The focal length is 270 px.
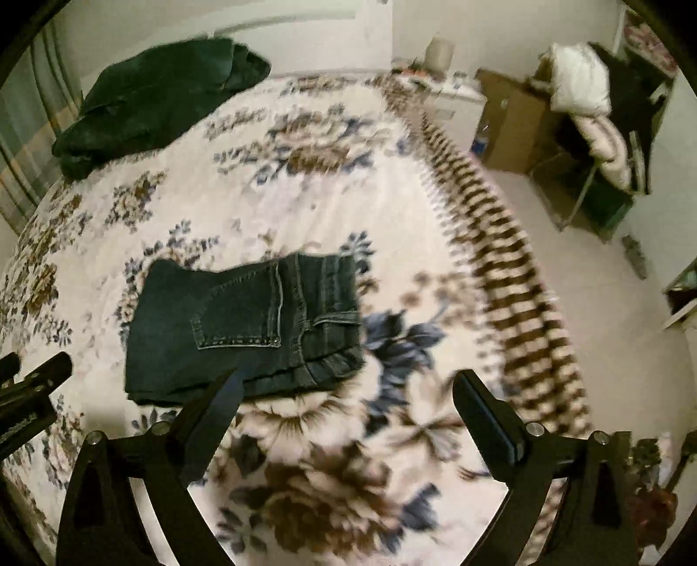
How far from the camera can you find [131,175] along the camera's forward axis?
47.3 cm

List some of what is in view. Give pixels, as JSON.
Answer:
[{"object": "folded dark blue denim pants", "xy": [243, 322]}]

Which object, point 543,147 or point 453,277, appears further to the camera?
point 543,147

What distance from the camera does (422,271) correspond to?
335mm

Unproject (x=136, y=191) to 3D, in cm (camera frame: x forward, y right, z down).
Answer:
(43.8, -47.4, -21.3)

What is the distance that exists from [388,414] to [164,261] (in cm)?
36.8

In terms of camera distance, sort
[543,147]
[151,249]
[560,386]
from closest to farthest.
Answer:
[560,386], [151,249], [543,147]

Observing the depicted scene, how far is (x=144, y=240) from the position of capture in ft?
1.180

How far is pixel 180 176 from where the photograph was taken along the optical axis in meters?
0.457

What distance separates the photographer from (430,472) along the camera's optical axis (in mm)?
212

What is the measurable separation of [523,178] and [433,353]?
1717 mm

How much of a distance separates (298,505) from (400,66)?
1.660 meters

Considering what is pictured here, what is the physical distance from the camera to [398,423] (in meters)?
0.240

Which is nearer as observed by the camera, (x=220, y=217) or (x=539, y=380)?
(x=539, y=380)

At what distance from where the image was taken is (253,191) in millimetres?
420

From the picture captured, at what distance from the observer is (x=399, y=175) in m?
0.450

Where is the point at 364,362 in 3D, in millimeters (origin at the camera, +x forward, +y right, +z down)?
(273, 17, 83)

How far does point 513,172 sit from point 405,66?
90.3 centimetres
